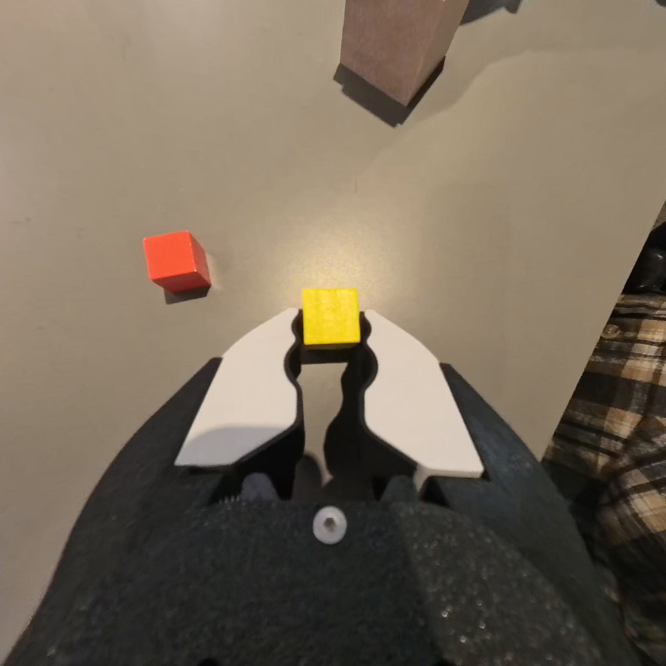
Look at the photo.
Along the camera's viewing axis, the point at (279, 124) is 6.4 inches out.
Along the camera's viewing axis, the point at (151, 316) is 5.5 inches out.
Along the camera's viewing axis, the point at (185, 265) is 4.9 inches out.
Along the camera's viewing axis, the point at (33, 206) is 5.6 inches out.
Along the camera's viewing axis, the point at (303, 64) is 6.7 inches out.
Along the camera's viewing axis, the point at (281, 204) is 6.1 inches out.
The point at (474, 91) and the point at (151, 316) sit about 9.3 inches from each other.
